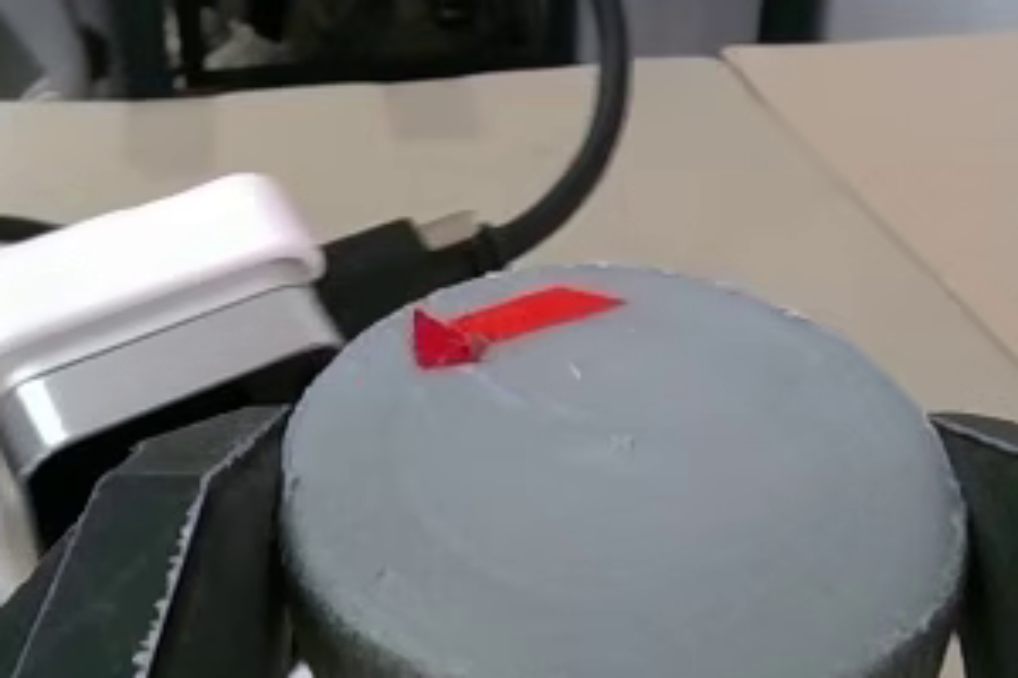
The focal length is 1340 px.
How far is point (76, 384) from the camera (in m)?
0.139
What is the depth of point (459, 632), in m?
0.081
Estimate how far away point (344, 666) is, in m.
0.084
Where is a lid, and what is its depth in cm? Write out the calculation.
Location: (622, 530)
Opposite edges: (286, 552), (965, 552)
Span in pixels = 965 - 286 = 679 px
Actual span ≈ 4.4 cm
Depth = focal length × actual span / span in pixels = 1340 × 4.4 / 679 = 8.7 cm
